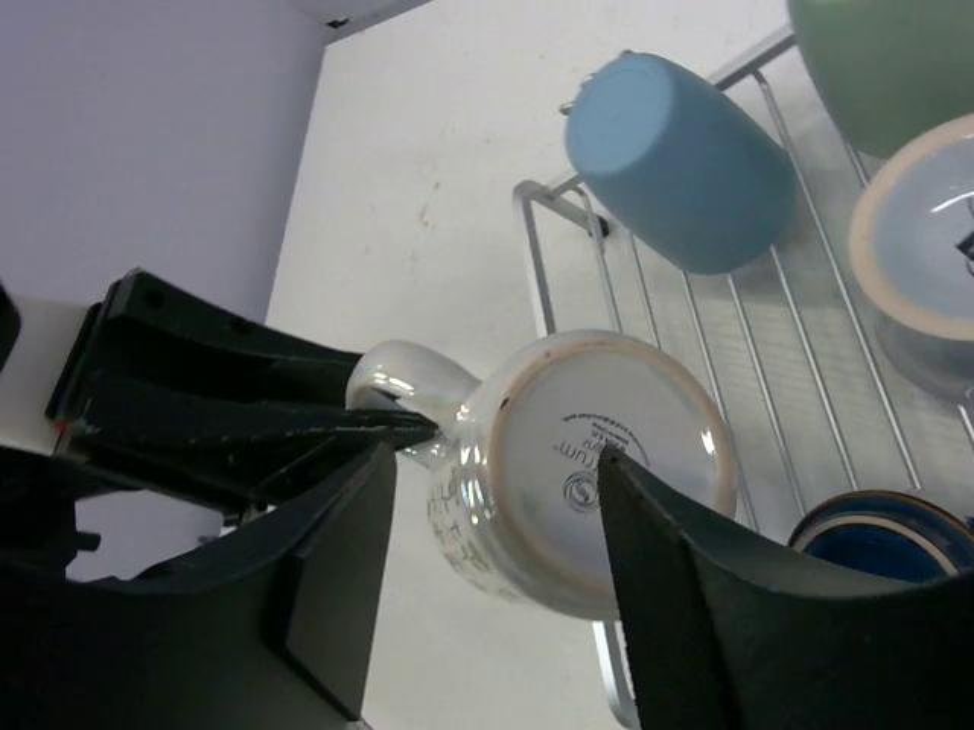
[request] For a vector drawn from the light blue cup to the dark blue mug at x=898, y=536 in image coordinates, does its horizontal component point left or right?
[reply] right
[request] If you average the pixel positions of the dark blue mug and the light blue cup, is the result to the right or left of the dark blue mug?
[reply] left
